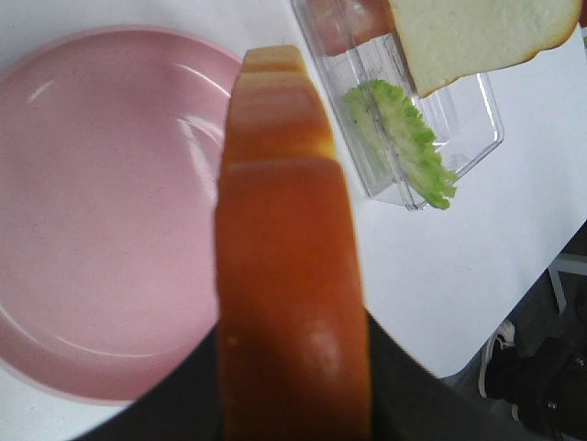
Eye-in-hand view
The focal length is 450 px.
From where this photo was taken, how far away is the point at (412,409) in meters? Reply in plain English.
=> It's about 0.066 m away.
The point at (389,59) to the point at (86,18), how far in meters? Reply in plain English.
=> I get 0.239 m.
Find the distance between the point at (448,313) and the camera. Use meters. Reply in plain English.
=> 0.446 m.
